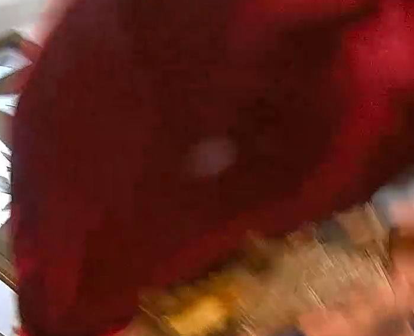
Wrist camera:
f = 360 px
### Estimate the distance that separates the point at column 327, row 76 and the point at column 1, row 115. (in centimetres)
Approximately 365.4 cm.

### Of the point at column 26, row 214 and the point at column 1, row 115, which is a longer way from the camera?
The point at column 1, row 115 is farther.

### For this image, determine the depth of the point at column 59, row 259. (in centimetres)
Approximately 50.4 cm.

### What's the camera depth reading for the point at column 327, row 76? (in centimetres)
The point at column 327, row 76 sits about 27.1 cm away.

